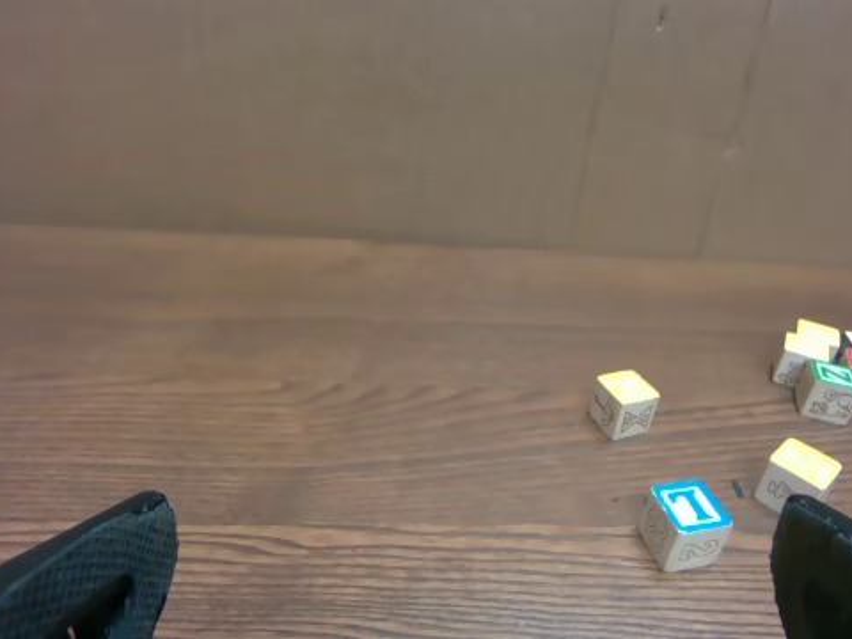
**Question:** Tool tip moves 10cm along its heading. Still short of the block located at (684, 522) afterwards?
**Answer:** yep

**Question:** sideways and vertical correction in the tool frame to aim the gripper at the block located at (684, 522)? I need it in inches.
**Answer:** It's 4.1in to the right and 5.4in down.

